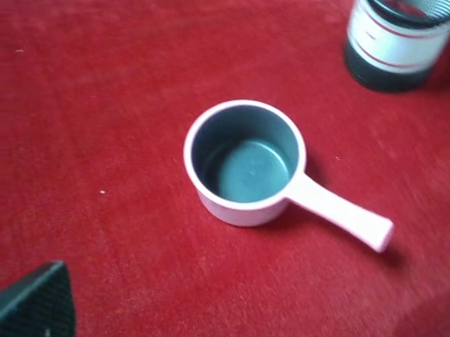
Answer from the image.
Does the pink handled pot located at <244, 166> lie closer than 60 centimetres to the tips of the claw? Yes or no?
Answer: Yes.
